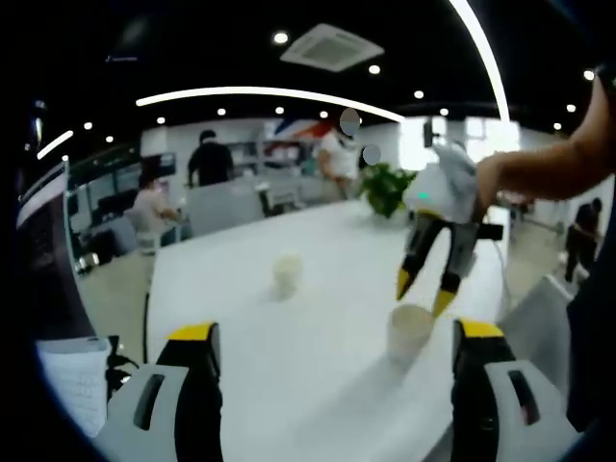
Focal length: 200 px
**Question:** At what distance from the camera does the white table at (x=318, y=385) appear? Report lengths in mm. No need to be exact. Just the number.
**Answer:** 266

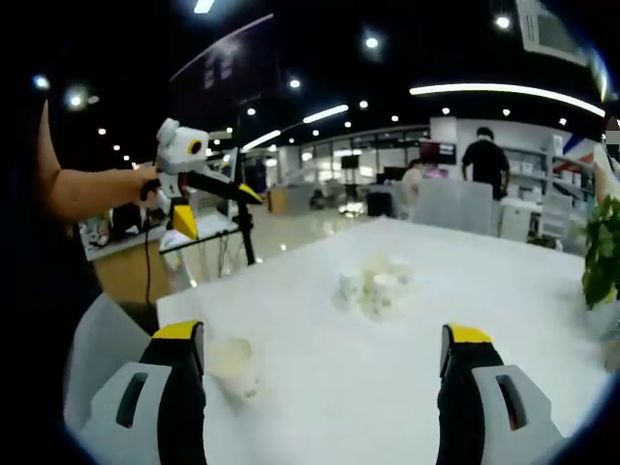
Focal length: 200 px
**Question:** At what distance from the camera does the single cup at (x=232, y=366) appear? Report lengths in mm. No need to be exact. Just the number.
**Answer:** 185

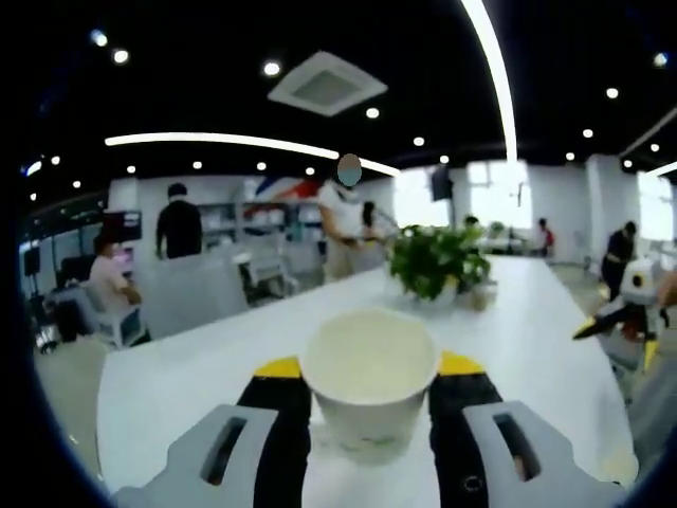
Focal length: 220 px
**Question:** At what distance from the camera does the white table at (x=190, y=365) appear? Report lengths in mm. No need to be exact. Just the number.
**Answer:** 414

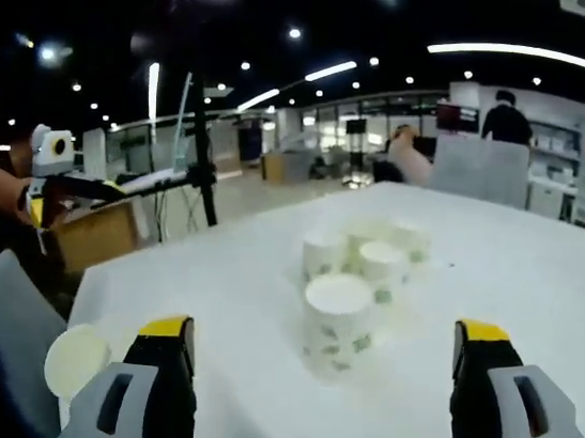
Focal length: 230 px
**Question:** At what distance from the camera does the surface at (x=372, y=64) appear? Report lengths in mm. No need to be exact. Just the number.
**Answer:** 3193

